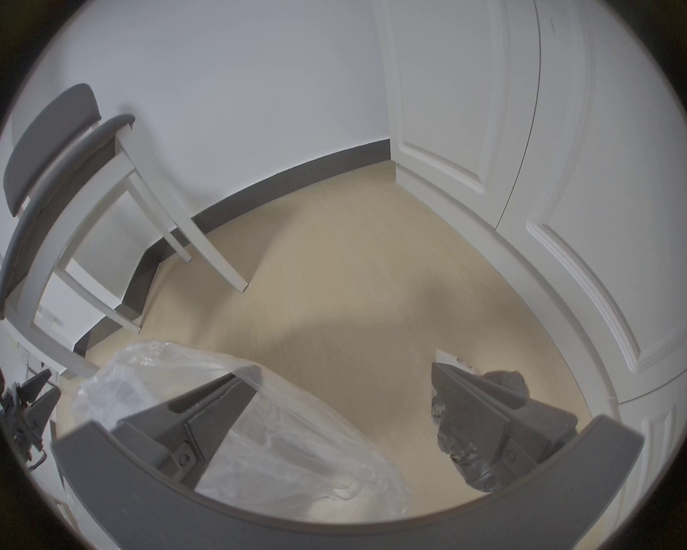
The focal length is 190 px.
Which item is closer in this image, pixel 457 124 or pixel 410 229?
pixel 457 124

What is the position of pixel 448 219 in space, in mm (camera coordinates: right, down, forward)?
(272, -147, 433)

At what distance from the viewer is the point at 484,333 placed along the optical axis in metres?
0.27

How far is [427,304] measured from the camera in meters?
0.33

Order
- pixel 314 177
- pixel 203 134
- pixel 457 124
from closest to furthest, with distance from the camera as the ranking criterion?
pixel 457 124 → pixel 203 134 → pixel 314 177

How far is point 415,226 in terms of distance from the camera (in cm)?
45.4

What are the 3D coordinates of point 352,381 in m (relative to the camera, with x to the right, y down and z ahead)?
(0.013, 0.169, 0.276)

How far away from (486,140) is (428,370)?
39.2 centimetres

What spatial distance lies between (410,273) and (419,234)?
0.408ft

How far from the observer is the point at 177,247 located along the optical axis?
0.52 m

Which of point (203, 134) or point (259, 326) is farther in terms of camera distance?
point (203, 134)

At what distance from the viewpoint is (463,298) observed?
31.9 cm

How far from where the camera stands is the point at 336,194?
2.017 ft

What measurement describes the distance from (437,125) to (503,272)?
33.9 cm

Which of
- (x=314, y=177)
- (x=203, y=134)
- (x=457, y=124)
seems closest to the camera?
(x=457, y=124)

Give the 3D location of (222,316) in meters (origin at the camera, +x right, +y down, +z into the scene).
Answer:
(-0.298, 0.098, 0.399)

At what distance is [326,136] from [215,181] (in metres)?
0.43

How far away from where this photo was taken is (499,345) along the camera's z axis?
253mm

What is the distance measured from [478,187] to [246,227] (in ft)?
2.28

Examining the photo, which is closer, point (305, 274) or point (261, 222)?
point (305, 274)

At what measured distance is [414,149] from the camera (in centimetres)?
40.6

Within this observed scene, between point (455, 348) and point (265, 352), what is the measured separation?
1.134 feet

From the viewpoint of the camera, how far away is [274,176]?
2.043 feet
